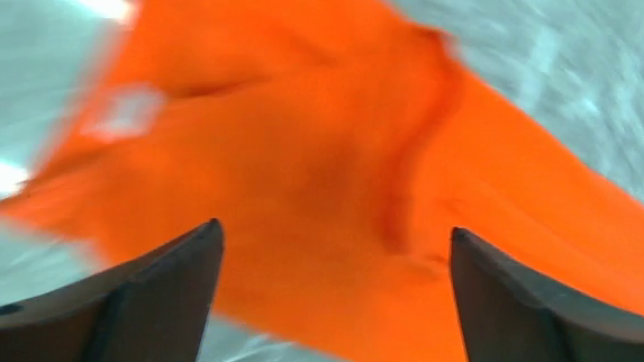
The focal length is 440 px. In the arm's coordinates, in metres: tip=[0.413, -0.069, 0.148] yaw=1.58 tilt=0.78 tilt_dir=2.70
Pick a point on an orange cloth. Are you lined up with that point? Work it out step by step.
Orange cloth: pixel (323, 124)
Where the gripper would land if lowered straight down: (262, 173)
Error right in the image ≈ 0.037 m
Error up in the image ≈ 0.029 m
Image right, in the arm's axes = (cos(yaw), sin(yaw)) = (cos(1.58), sin(1.58)) = (-0.009, 1.000)
Image up, in the arm's axes = (-sin(yaw), cos(yaw)) = (-1.000, -0.009)
Move = error right × image right + error up × image up = 0.037 × (-0.009, 1.000) + 0.029 × (-1.000, -0.009) = (-0.029, 0.037) m
New position = tip + move = (0.413, -0.069) + (-0.029, 0.037) = (0.384, -0.032) m
Distance to move = √((-0.029)² + 0.037²) = 0.047 m
Lined up (within 0.02 m)? 0.047 ≥ 0.02, so no
